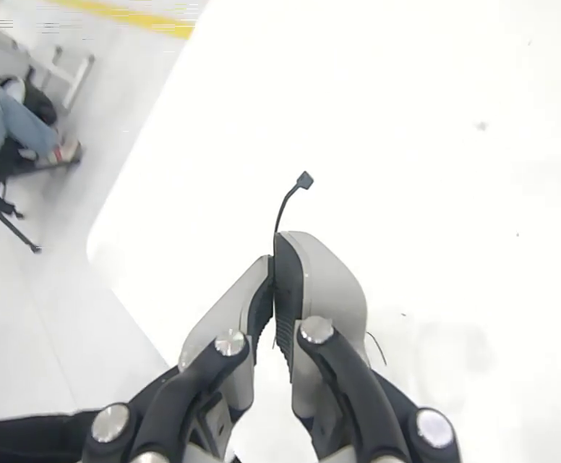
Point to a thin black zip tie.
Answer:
[287, 201]

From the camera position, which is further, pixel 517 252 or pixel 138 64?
pixel 138 64

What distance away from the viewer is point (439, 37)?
1.145 ft

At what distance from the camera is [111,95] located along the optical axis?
2.177 m

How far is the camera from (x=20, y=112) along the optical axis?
1886 mm

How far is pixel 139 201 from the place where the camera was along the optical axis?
1.821 ft

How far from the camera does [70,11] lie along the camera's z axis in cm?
289.5

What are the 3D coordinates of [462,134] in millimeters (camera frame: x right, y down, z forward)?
(168, -88, 309)

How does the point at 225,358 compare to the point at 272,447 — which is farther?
the point at 272,447

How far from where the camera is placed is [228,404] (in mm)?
82

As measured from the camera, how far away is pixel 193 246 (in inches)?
18.00

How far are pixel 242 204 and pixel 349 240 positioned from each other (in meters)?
0.158

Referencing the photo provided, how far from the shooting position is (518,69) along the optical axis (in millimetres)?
301

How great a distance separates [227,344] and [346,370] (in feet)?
0.099

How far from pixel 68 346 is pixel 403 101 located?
2111 mm

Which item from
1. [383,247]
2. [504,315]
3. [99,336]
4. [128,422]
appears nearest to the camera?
[128,422]

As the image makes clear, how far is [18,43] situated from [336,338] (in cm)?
305.1

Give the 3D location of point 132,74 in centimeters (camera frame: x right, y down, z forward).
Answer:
(-94.5, -98.8, 209.3)
